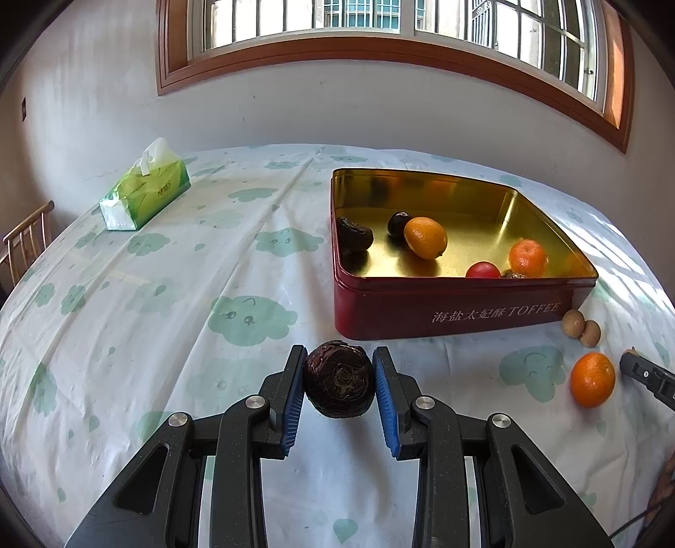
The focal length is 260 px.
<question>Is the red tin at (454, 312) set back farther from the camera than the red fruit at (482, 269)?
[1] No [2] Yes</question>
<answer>1</answer>
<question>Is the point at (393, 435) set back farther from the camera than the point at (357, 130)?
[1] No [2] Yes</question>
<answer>1</answer>
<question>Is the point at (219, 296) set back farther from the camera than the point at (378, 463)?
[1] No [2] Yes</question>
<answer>2</answer>
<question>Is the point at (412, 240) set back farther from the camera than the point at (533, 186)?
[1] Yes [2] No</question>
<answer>2</answer>
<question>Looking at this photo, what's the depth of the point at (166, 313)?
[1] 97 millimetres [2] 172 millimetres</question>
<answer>2</answer>
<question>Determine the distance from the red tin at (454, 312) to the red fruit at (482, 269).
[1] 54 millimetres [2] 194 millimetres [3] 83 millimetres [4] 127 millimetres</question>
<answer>1</answer>
